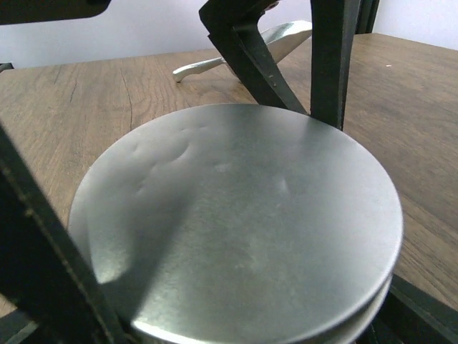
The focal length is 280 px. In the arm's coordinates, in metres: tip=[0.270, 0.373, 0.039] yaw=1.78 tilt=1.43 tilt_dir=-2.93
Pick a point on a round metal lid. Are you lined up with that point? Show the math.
Round metal lid: at (236, 223)
Going straight down, the gripper lands at: (232, 272)
Offset right in the picture ≈ 0.002 m
Offset up in the picture ≈ -0.015 m (measured parallel to the ground, though from here the point appears above the landing spot)
Picture right, in the arm's axes = (cos(yaw), sin(yaw)) = (cos(1.78), sin(1.78)) = (-0.208, 0.978)
Picture up, in the arm's axes = (-sin(yaw), cos(yaw)) = (-0.978, -0.208)
Move = offset right · picture right + offset up · picture up = 0.002 · (-0.208, 0.978) + (-0.015) · (-0.978, -0.208) = (0.014, 0.005) m
Target = tip + move = (0.270, 0.373) + (0.014, 0.005) = (0.284, 0.378) m
Length of the move = √(0.014² + 0.005²) = 0.015 m
Lined up (within 0.02 m)? 0.015 < 0.02, so yes
